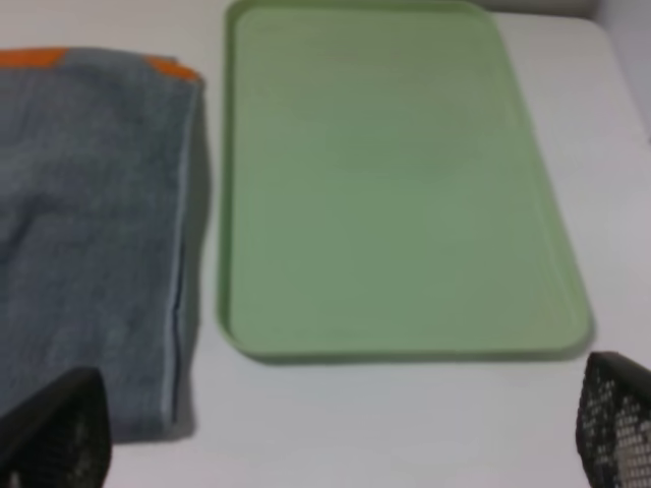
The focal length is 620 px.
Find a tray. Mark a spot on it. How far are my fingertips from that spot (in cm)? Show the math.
Where the fingertips would meet: pixel (340, 399), depth ~ 12.0 cm
Tray: pixel (387, 350), depth ~ 42.8 cm
Forward = object depth - fingertip depth = 42.8 - 12.0 = 30.8 cm
Right of the fingertips ~ 3.8 cm
Down from the fingertips ~ 4.3 cm
Distance = sqrt(forward**2 + right**2 + down**2) = sqrt(30.8**2 + 3.8**2 + 4.3**2) = 31.3 cm
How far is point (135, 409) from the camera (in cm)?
37.9
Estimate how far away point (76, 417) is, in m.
0.117
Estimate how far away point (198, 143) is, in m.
0.511
